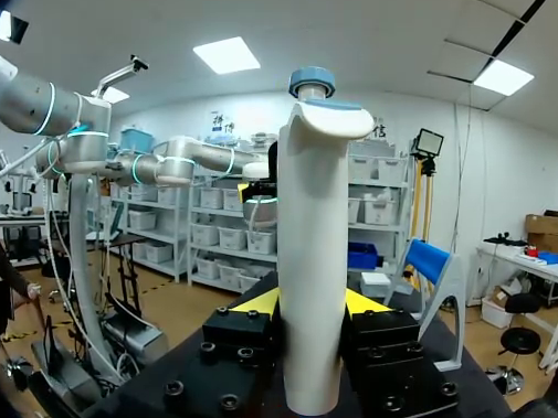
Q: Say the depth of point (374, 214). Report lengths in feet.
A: Approx. 6.6 feet.
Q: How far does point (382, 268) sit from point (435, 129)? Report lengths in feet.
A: Approx. 6.1 feet.
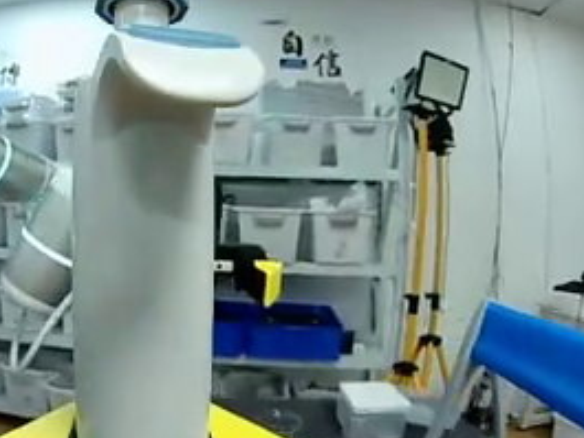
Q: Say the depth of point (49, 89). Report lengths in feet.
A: Approx. 8.2 feet.
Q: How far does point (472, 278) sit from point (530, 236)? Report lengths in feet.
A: Approx. 1.7 feet.
